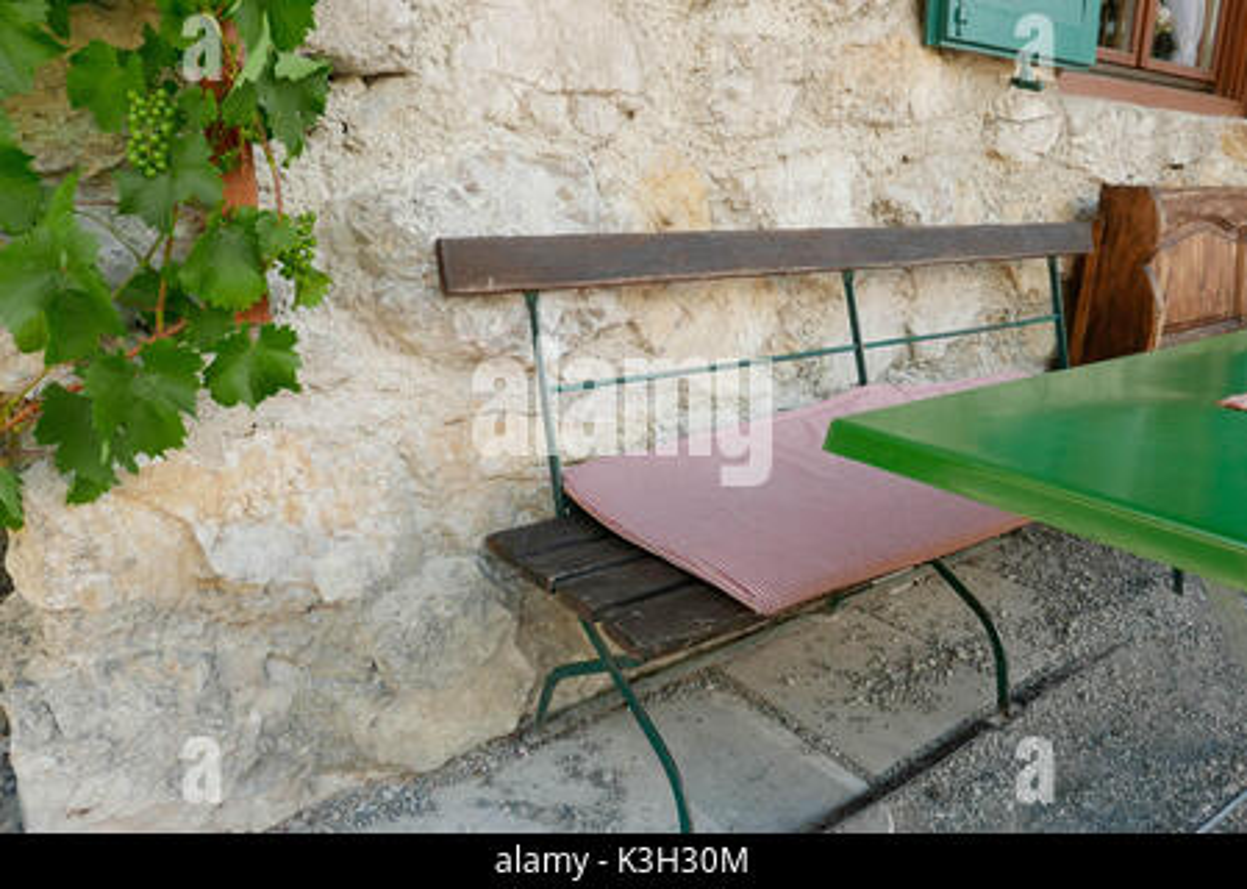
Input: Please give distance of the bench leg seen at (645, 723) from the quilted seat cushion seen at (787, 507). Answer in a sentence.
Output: The actual distance between the bench leg seen at (645, 723) and the quilted seat cushion seen at (787, 507) is close to 53 centimeters.
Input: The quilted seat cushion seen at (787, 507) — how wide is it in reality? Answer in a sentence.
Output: The physical width of the quilted seat cushion seen at (787, 507) comes out to 37 centimeters.
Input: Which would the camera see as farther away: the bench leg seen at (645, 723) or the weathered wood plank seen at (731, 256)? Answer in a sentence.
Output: Between the bench leg seen at (645, 723) and the weathered wood plank seen at (731, 256), the one lying at greater depth is the weathered wood plank.
